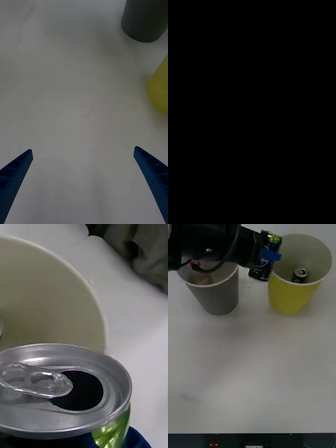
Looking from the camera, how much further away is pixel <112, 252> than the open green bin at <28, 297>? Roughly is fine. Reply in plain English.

The range offset of pixel <112, 252> beyond the open green bin at <28, 297> is 37 centimetres.

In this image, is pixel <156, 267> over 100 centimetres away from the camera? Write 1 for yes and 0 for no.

0

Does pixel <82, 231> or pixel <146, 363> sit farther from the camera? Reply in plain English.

Comparing how far pixel <82, 231> and pixel <146, 363> are from the camera, the farther is pixel <82, 231>.

